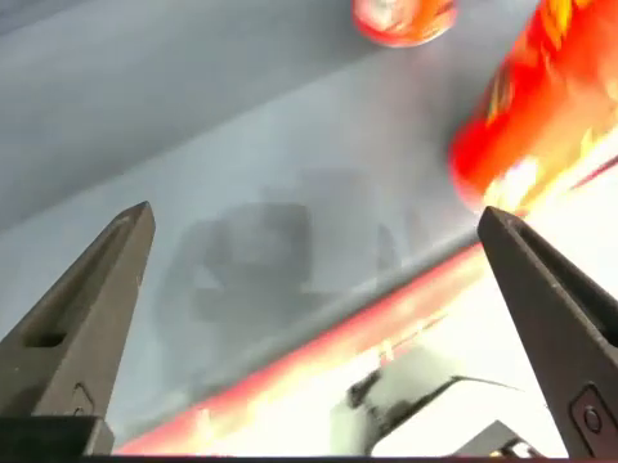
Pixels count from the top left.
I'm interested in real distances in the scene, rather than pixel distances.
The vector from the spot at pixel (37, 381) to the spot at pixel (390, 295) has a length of 18.7 centimetres.
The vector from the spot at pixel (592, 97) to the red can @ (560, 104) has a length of 1.2 centimetres.
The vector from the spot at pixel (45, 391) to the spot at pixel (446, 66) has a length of 29.4 centimetres.
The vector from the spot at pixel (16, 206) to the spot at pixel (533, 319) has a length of 27.6 centimetres.
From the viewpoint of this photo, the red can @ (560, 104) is 17.4 centimetres away.
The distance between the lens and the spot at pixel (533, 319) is 10.4 centimetres.
